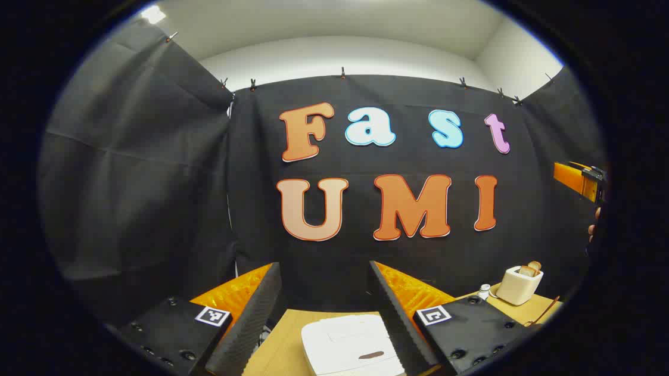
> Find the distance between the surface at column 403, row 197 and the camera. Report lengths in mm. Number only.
747
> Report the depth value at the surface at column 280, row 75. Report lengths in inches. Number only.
46.2
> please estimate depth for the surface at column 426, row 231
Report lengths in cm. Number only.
71.0
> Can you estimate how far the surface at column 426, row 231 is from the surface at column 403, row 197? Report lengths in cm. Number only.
19.3
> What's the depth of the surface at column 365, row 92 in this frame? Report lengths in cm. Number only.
90.0
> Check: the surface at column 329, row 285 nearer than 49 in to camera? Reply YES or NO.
YES.
